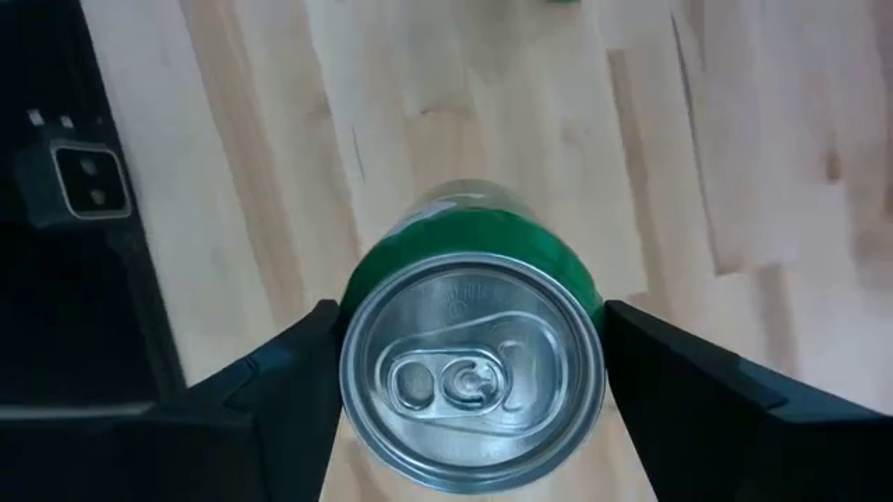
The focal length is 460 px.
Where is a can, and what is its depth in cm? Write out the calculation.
Location: (472, 363)
Edge pixels: (370, 249), (572, 451)
Size in pixels = √((572 − 370)² + (451 − 249)²) = 286 px
Real size ≈ 6.0 cm
Depth = focal length × real size ÷ size in pixels = 460 × 6.0 ÷ 286 = 9.7 cm
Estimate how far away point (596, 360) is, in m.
0.09
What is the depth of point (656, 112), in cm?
28.2
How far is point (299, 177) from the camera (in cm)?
29.5
